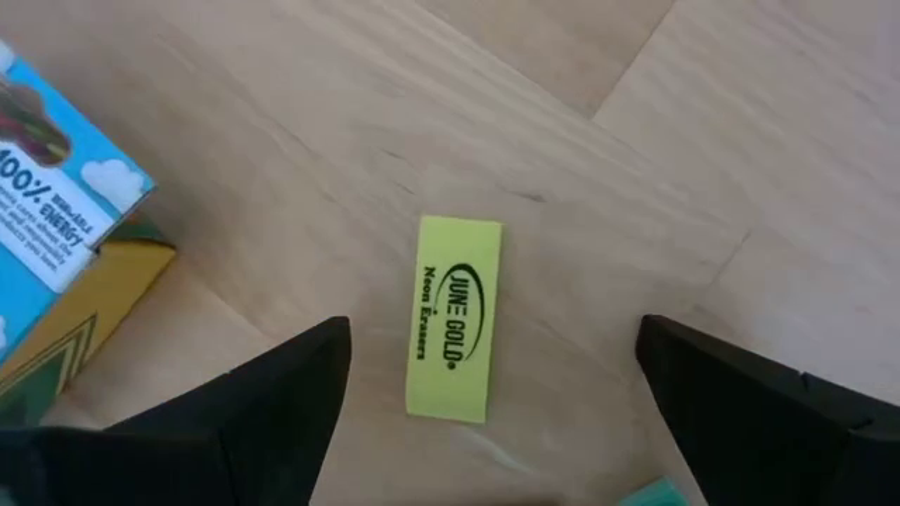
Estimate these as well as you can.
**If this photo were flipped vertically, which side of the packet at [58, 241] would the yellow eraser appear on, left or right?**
right

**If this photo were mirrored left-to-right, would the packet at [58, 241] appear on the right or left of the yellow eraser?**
right

